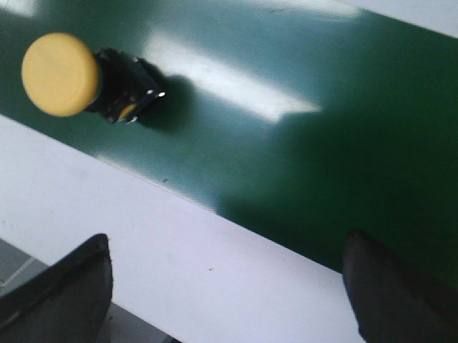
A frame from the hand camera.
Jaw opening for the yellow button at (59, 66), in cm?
3.3 centimetres
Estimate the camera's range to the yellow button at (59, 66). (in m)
0.149 metres
